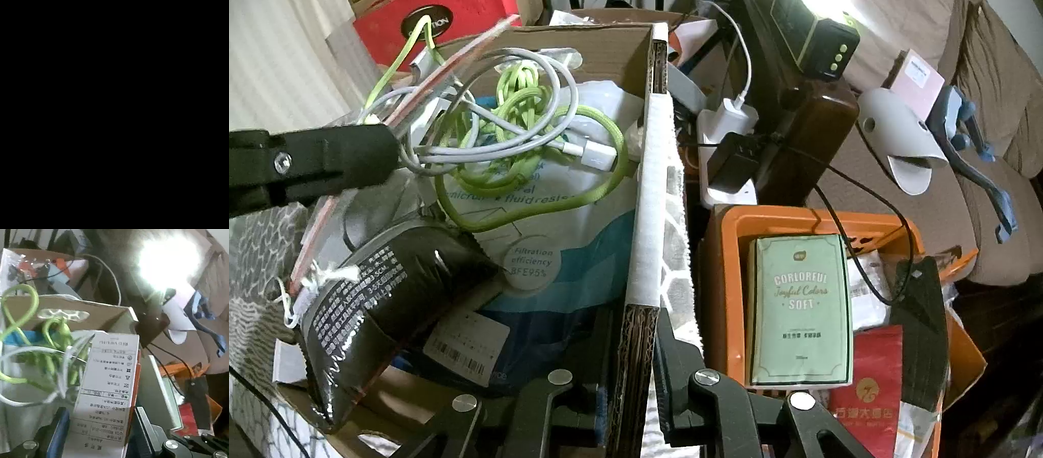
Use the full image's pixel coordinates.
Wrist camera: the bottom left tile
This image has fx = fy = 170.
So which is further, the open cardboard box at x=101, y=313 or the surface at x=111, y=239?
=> the surface at x=111, y=239
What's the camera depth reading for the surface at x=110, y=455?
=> 3.5 in
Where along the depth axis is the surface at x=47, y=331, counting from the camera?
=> 8.2 in
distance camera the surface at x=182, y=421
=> 15.5 in
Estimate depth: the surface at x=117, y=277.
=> 21.3 in
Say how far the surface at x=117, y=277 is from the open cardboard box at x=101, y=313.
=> 13.6 in
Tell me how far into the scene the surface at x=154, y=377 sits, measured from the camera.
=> 8.1 in
